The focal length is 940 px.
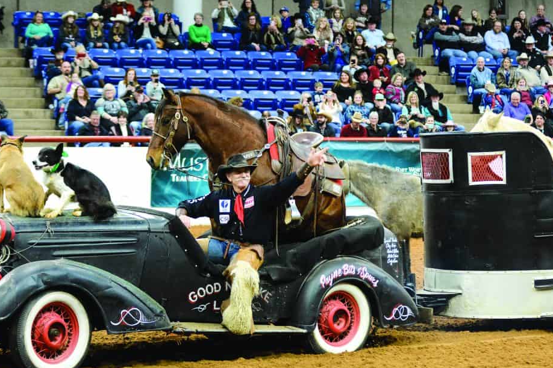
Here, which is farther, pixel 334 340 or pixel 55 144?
pixel 55 144

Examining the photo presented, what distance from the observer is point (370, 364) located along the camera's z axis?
6.95 m

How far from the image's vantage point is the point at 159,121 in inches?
340

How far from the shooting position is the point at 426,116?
18.8 metres

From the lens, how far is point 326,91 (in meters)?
20.7

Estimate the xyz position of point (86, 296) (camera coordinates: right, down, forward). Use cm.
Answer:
(-132, 79, 653)

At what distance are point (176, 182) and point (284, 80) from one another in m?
7.01

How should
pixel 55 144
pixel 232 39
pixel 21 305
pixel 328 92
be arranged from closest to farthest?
pixel 21 305 < pixel 55 144 < pixel 328 92 < pixel 232 39

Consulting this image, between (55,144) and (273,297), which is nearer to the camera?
(273,297)

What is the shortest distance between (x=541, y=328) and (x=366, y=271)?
7.09 ft

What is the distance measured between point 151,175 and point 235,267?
7896 millimetres

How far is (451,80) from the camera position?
2437cm

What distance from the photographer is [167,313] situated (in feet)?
23.0

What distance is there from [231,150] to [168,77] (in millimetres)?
11474

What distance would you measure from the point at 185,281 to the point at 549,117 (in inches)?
604

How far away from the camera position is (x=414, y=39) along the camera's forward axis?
26.2 meters

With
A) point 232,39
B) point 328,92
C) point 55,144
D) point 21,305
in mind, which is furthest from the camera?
point 232,39

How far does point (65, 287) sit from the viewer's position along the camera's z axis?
21.1 ft

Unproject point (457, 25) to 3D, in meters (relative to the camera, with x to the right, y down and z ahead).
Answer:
(4.92, -4.31, 25.45)

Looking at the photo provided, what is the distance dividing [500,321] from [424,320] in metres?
1.29

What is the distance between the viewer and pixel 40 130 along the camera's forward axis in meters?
18.1

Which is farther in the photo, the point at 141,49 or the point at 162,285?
the point at 141,49

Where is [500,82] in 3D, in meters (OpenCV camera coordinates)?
(5.44, -2.47, 22.69)
